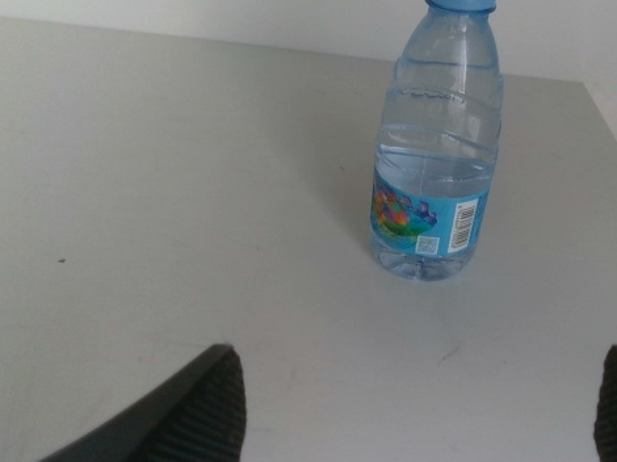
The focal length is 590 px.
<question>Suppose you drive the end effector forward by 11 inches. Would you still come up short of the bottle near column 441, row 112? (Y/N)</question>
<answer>N.</answer>
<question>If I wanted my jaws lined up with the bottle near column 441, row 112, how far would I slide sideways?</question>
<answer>Right by 1.6 centimetres.</answer>
